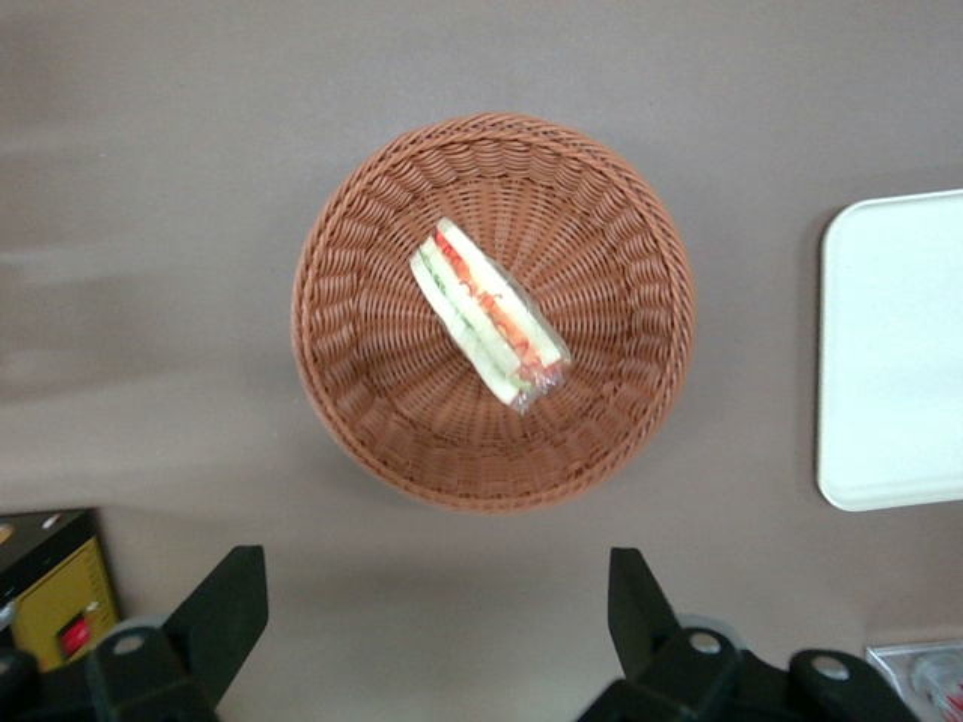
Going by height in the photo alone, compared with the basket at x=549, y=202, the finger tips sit lower.
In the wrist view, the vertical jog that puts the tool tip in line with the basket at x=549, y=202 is 13 centimeters up.
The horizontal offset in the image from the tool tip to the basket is 6 centimeters to the right.
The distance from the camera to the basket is 45 centimeters.
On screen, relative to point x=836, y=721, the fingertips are higher.
